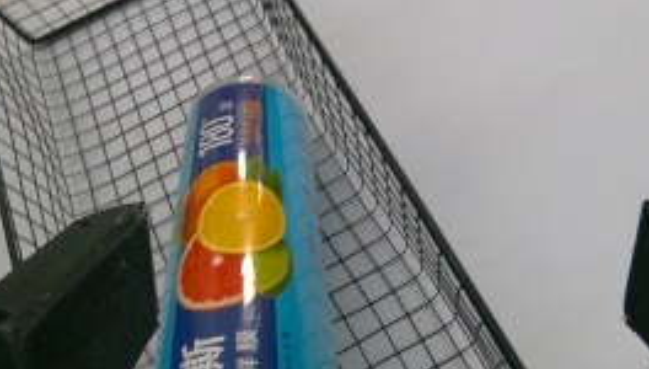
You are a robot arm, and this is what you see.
From the camera's point of view, is pixel (84, 99) or the box at (254, 303) farther away?
A) the box at (254, 303)
B) pixel (84, 99)
-> B
From the camera's point of view, is pixel (345, 259) or pixel (192, 18) farther away?
A) pixel (345, 259)
B) pixel (192, 18)
-> B
From the camera's point of view, is pixel (522, 286) or pixel (367, 92) farther away?
A) pixel (367, 92)
B) pixel (522, 286)
-> A
